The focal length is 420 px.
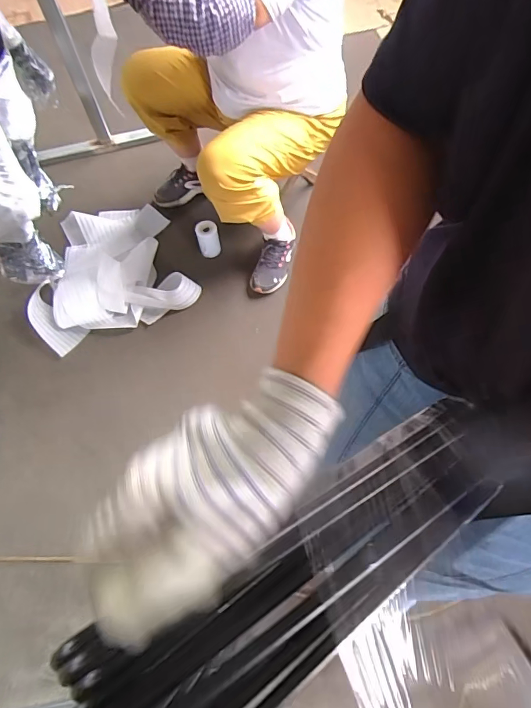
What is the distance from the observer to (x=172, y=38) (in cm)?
75.5

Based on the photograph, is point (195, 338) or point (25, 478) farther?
point (195, 338)

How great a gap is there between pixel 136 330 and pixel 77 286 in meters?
0.211

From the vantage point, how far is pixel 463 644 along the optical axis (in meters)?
0.260

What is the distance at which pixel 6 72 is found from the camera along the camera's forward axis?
0.574 m

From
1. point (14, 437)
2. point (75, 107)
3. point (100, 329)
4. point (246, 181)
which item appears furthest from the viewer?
point (75, 107)

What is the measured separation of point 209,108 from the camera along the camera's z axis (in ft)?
3.878

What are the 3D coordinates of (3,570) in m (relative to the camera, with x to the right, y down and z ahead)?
(-0.626, 0.517, 1.008)

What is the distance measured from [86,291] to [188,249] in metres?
0.378

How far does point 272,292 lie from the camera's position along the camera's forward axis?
1.328m

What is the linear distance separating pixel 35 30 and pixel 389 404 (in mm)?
2599

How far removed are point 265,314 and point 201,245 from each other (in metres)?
0.317

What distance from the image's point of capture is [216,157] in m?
0.967

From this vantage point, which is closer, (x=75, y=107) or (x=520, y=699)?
(x=520, y=699)

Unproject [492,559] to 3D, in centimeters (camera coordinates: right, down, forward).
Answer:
(21.5, 19.5, 40.0)

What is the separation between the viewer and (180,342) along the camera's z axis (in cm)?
128.2

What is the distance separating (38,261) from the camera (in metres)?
0.675

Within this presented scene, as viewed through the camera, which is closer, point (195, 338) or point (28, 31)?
point (195, 338)

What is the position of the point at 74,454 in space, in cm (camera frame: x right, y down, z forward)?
(-50.1, 26.3, 110.8)

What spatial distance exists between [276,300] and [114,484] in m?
0.699

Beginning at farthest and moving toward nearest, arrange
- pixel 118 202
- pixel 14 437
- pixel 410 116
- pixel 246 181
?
pixel 118 202
pixel 14 437
pixel 246 181
pixel 410 116

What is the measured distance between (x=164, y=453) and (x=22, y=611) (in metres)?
1.063

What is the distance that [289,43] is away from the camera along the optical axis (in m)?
0.963
